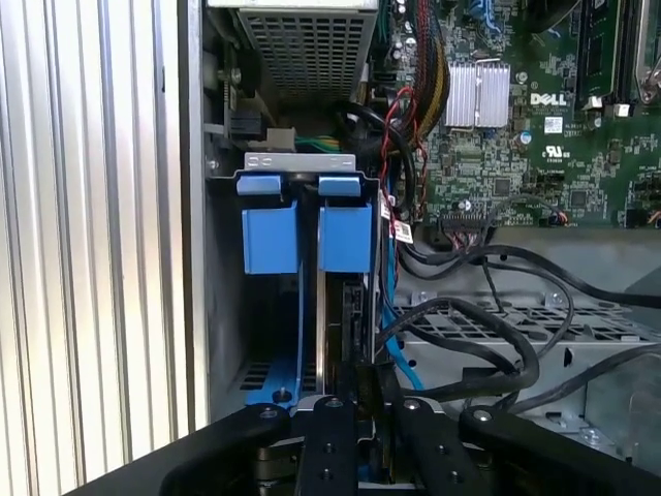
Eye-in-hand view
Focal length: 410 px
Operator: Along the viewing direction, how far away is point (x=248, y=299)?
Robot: 251 millimeters
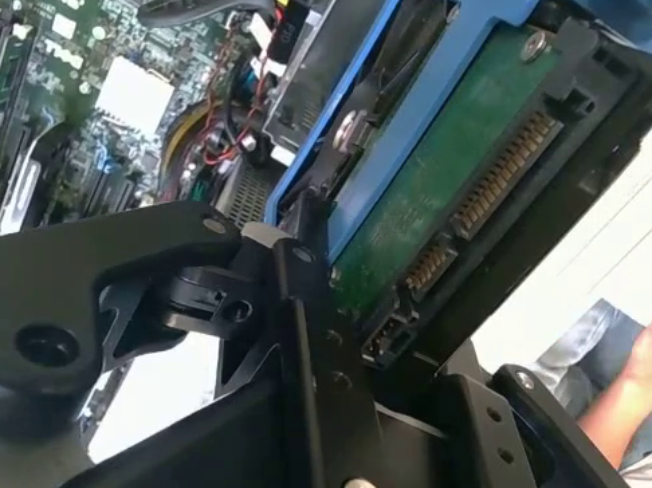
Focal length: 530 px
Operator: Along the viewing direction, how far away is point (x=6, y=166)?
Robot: 407 millimeters
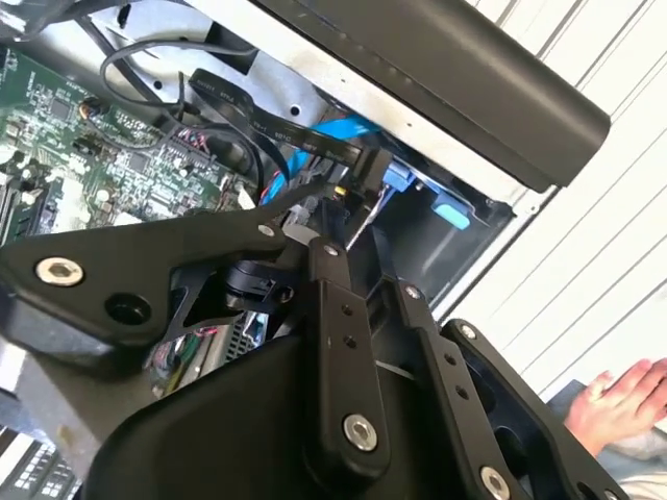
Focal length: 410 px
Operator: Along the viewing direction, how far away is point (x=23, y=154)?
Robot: 298 millimeters
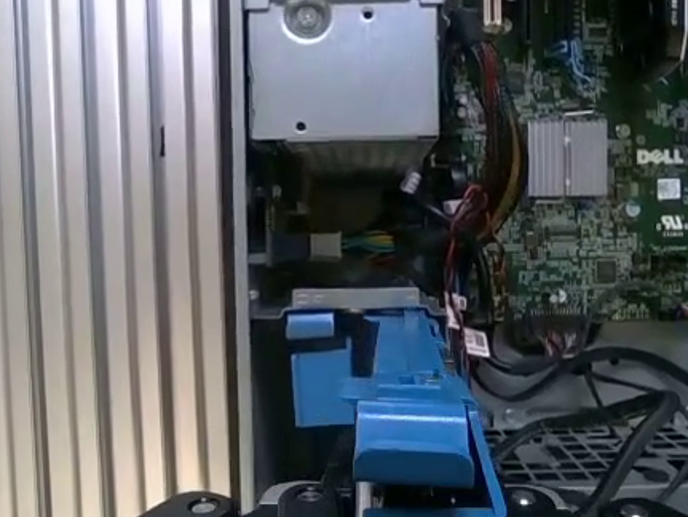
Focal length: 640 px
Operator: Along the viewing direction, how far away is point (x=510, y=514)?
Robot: 103 millimeters
